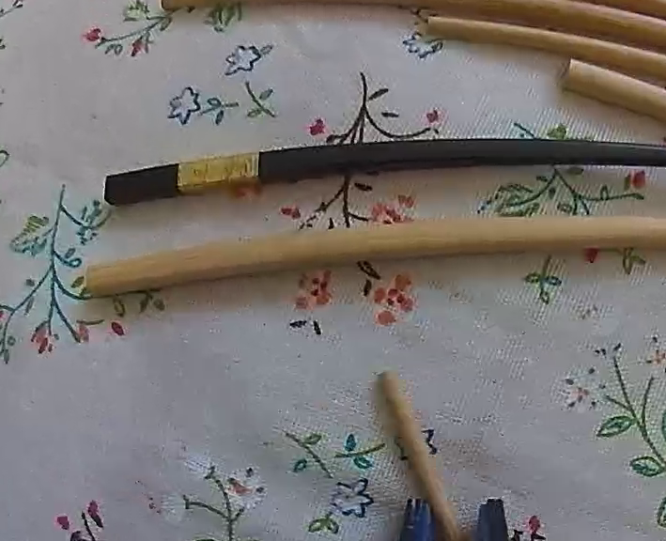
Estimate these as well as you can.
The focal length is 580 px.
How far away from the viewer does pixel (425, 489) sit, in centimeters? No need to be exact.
Approx. 12 cm.
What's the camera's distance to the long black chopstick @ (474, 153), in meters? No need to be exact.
Approx. 0.13 m.
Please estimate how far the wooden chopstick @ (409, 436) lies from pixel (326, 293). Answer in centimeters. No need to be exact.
Approx. 4 cm.
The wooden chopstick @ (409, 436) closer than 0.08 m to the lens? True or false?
False.
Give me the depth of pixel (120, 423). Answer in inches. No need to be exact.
Approx. 5 in.
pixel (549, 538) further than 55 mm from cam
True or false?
True.
